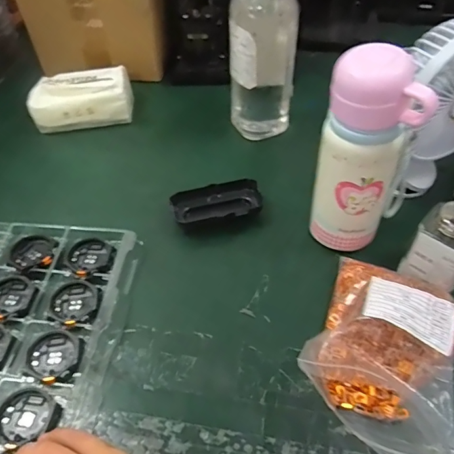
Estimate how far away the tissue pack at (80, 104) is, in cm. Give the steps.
Edge pixels: (26, 107), (132, 93)
Real size ≈ 16.6 cm
Apparent size = √((132 − 26)² + (107 − 93)²) = 107 px
Focal length ≈ 430 px
Distance from the camera = focal length × real size ÷ apparent size = 430 × 16.6 ÷ 107 = 66.7 cm
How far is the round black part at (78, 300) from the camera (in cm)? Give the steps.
Edge pixels: (50, 303), (99, 303)
Real size ≈ 5.1 cm
Apparent size = 99 − 50 = 49 px
Distance from the camera = focal length × real size ÷ apparent size = 430 × 5.1 ÷ 49 = 44.8 cm
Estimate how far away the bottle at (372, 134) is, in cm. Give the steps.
Edge pixels: (392, 44), (355, 251)
Real size ≈ 20.6 cm
Apparent size = √((392 − 355)² + (251 − 44)²) = 210 px
Distance from the camera = focal length × real size ÷ apparent size = 430 × 20.6 ÷ 210 = 42.2 cm
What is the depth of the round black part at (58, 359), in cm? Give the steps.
Edge pixels: (26, 356), (81, 356)
Real size ≈ 5.2 cm
Apparent size = 81 − 26 = 55 px
Distance from the camera = focal length × real size ÷ apparent size = 430 × 5.2 ÷ 55 = 40.7 cm
